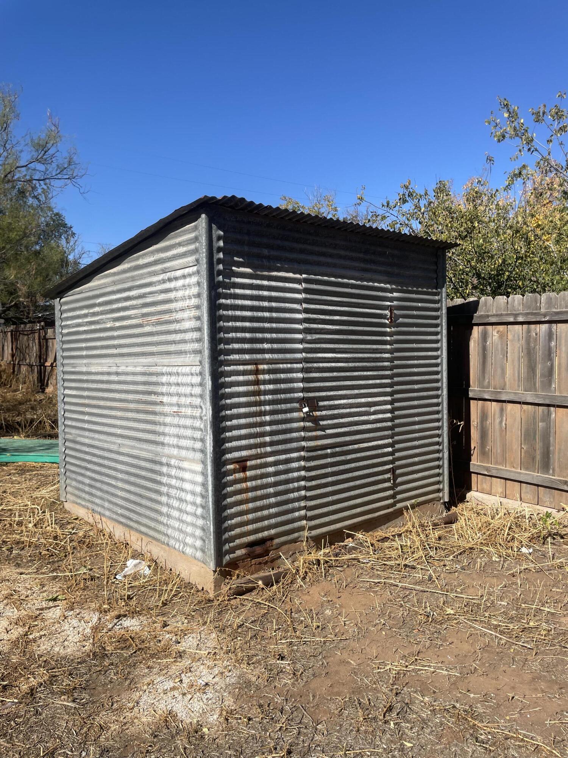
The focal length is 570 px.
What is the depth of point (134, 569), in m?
3.760
